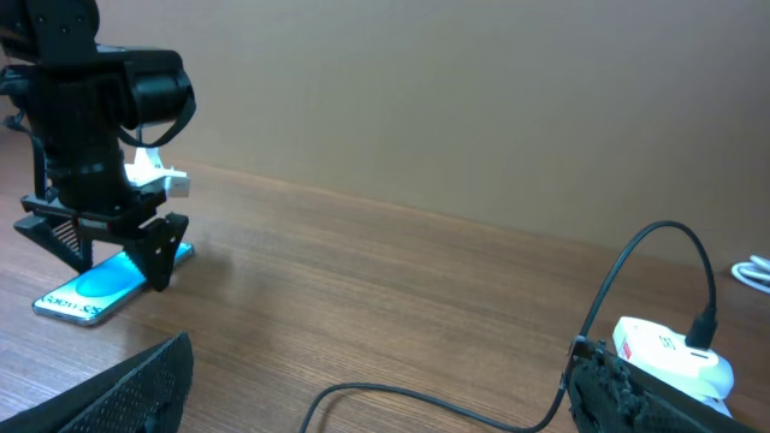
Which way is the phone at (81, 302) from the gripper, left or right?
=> left
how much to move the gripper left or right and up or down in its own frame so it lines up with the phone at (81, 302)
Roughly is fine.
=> 278 mm left / 150 mm down
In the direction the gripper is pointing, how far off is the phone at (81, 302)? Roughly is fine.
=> about 217 mm
